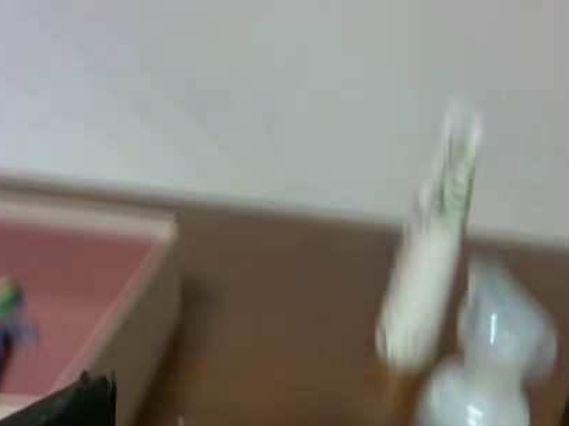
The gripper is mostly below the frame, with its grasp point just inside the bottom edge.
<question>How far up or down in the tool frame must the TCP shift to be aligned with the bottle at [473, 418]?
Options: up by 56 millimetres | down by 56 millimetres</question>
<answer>down by 56 millimetres</answer>
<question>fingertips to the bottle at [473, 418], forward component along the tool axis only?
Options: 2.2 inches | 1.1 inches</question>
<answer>2.2 inches</answer>
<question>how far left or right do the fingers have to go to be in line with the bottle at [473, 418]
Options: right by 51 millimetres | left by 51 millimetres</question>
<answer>right by 51 millimetres</answer>
